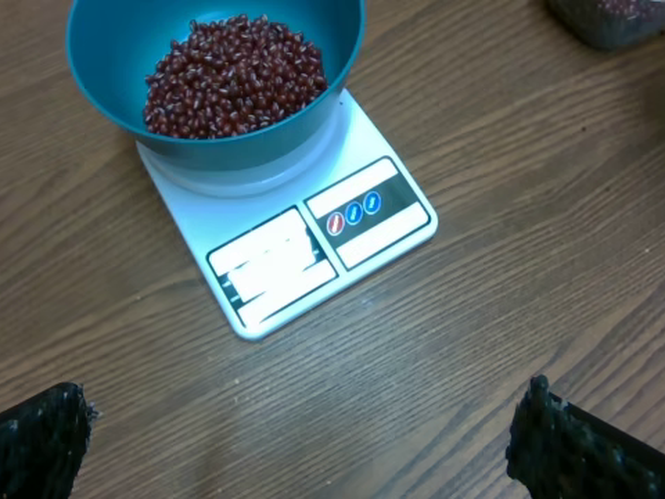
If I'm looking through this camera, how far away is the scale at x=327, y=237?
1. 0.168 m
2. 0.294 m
2.
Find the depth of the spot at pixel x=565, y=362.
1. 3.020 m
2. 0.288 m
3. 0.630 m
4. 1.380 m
2.
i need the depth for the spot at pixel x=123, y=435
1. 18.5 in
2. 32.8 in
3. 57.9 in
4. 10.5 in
4.
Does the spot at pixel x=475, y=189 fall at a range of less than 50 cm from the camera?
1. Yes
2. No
1.
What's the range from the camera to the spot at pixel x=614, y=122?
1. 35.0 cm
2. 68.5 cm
1.
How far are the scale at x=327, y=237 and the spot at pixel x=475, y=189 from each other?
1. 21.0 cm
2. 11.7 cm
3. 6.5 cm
2.
